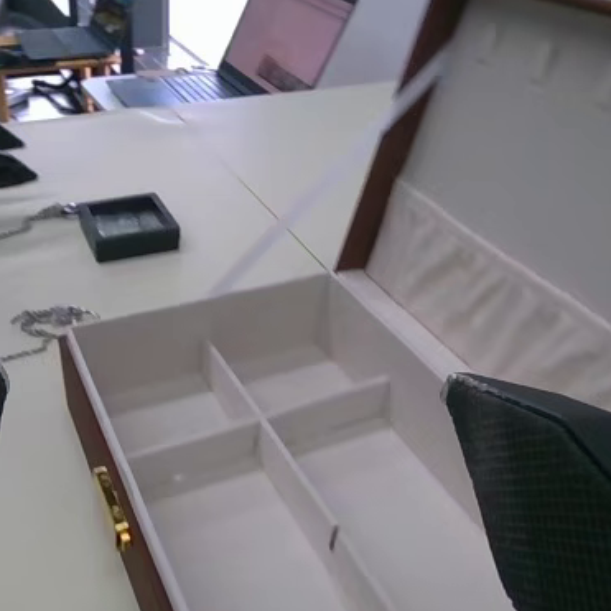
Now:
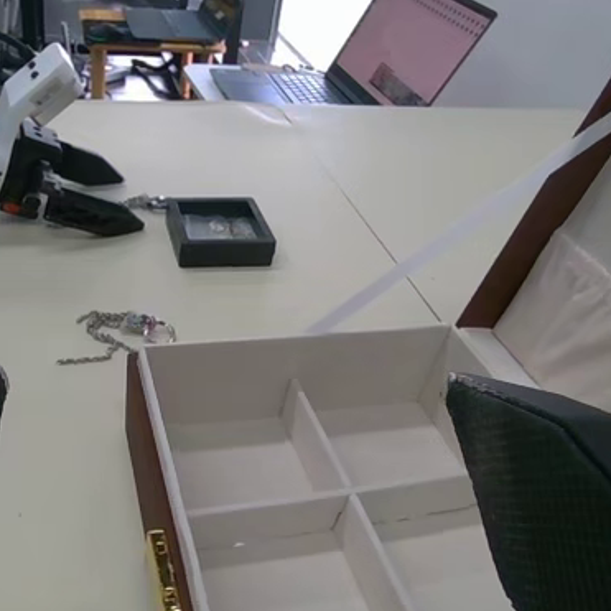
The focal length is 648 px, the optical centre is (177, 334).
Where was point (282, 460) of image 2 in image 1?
[205, 407]
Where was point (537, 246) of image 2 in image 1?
[385, 194]
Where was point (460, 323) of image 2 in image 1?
[337, 268]
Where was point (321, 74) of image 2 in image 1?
[213, 72]
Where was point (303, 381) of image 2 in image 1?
[213, 338]
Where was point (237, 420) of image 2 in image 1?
[163, 381]
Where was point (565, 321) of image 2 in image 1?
[415, 252]
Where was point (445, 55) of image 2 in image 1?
[319, 40]
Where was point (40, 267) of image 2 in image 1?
out of view
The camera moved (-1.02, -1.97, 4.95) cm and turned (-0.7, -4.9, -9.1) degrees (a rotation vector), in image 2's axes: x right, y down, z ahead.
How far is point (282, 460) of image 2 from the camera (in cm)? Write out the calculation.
In image 1: (205, 407)
Lens distortion: small
With the camera's turn undone = (205, 407) rotated by (0.7, 4.9, 9.1) degrees = (249, 407)
Parallax in y = 407 − 460 = -53 px
Pixels from centre = 407 − 334 = 73 px
Depth = (focal length × move down − pixels from centre × move ahead) ÷ parallax = (648 × (-1.97) − 73 × 4.95) ÷ (-53) = (-1276.56 − 361.35) ÷ (-53) = -1637.91 ÷ (-53) = 30.9 cm
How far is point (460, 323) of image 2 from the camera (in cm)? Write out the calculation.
In image 1: (337, 268)
Lens distortion: small
With the camera's turn undone = (337, 268) rotated by (0.7, 4.9, 9.1) degrees = (407, 290)
Parallax in x = 407 − 460 = -53 px
Pixels from centre = 407 − 177 = 230 px
Depth = (focal length × move right − pixels from centre × move ahead) ÷ parallax = (648 × (-1.02) − 230 × 4.95) ÷ (-53) = (-660.96 − 1138.5) ÷ (-53) = -1799.46 ÷ (-53) = 34.0 cm
